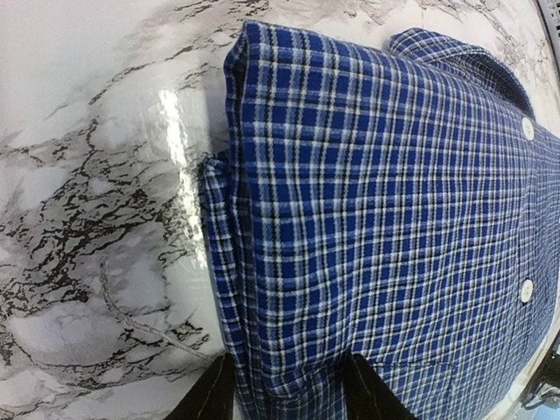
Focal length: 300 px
Hand placement for shoving the white button @ <528, 126> toward the gripper: right or left side of it, from the camera's view? Answer: Right
Sweeping sideways from the photo's centre, which direction gets you to the edge without ever passing the navy checked shirt @ <381, 192>, right or left? Answer: Left
